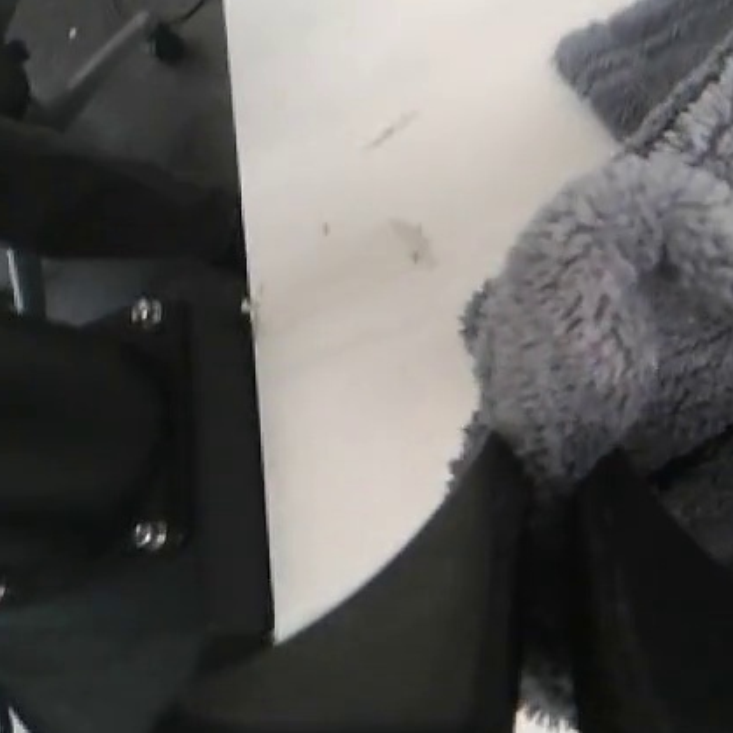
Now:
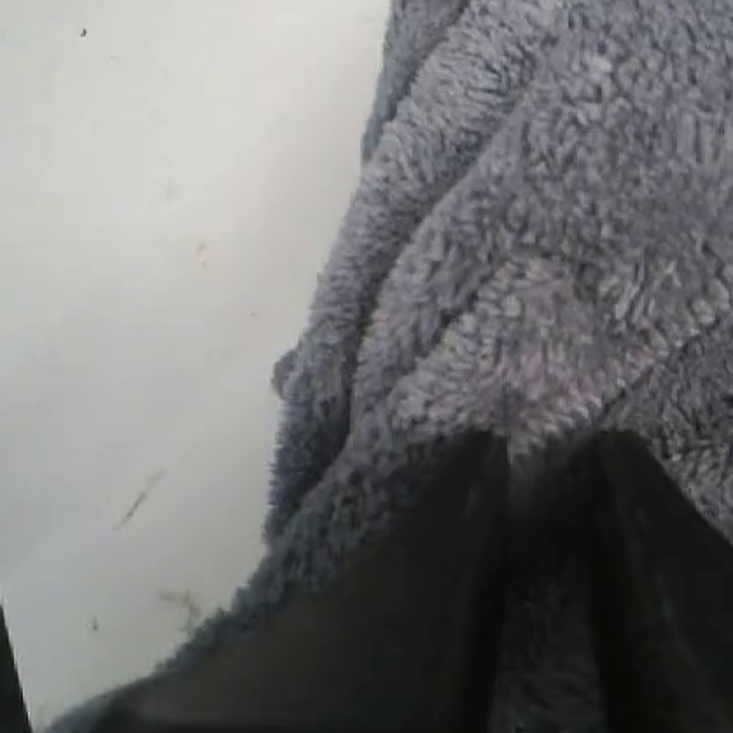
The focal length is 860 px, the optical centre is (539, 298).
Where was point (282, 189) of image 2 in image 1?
out of view
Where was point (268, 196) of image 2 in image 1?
out of view
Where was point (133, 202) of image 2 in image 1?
out of view
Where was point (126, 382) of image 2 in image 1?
[398, 16]
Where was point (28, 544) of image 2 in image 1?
[277, 142]
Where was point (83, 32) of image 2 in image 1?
out of view
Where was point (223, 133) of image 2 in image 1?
out of view
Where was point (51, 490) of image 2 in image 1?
[307, 99]
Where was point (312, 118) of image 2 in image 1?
out of view
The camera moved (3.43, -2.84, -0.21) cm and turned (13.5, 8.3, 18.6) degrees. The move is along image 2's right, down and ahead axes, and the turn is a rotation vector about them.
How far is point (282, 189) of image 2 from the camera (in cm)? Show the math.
In image 1: out of view, so can't triangulate
Estimated depth ≈ 30.0 cm
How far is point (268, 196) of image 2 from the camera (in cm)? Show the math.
In image 1: out of view, so can't triangulate
Estimated depth ≈ 30.1 cm
